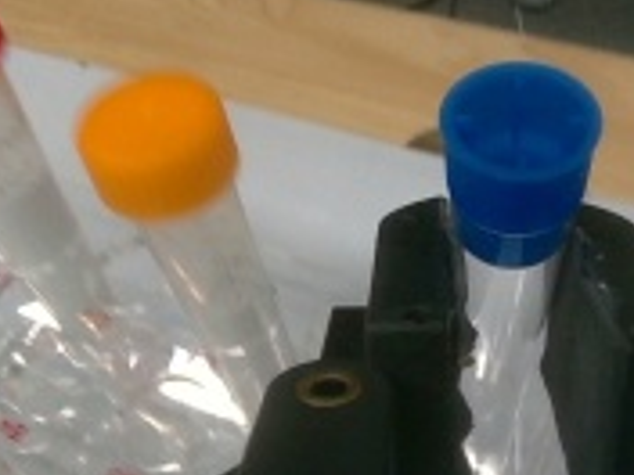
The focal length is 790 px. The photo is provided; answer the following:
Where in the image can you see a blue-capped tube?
[520,163]

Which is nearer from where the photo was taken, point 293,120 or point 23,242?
point 23,242

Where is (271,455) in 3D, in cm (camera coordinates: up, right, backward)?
(-1.7, -0.3, -6.2)

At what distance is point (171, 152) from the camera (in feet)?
0.360

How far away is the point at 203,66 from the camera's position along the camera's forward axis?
34.6 centimetres

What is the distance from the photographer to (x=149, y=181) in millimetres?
110

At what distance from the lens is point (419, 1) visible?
1.367m

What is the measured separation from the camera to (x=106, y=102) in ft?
0.381

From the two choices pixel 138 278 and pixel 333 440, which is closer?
pixel 333 440

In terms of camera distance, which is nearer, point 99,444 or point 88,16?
point 99,444

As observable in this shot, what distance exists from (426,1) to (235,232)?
4.342 ft

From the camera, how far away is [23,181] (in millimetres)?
150

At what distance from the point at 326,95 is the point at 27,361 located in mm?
198

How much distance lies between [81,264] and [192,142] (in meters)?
0.066

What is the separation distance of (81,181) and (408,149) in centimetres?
11.3

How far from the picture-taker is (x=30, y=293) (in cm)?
16.4

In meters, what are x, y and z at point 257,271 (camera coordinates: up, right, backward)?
(-0.006, -0.010, -0.138)

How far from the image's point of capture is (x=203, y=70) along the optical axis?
344 millimetres
